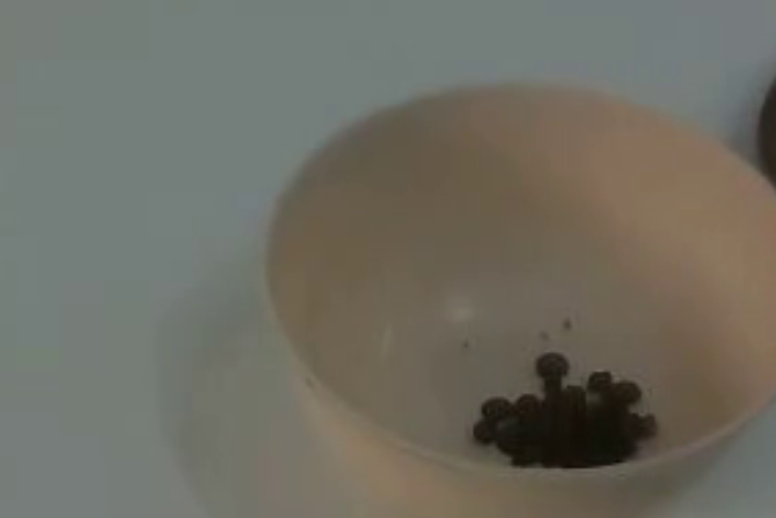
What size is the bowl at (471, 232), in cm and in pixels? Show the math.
Actual size ≈ 14.3 cm
Edge pixels: (319, 431), (737, 160)
Apparent size = √((737 − 319)² + (431 − 160)²) = 498 px
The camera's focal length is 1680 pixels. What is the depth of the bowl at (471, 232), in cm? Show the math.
Distance from the camera = focal length × actual size / apparent size = 1680 × 14.3 / 498 = 48.2 cm
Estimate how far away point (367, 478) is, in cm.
47.1
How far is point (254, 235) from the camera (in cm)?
55.8
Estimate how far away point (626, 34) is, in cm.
62.2
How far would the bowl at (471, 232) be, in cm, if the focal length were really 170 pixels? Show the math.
Distance from the camera = focal length × actual size / apparent size = 170 × 14.3 / 498 = 4.9 cm
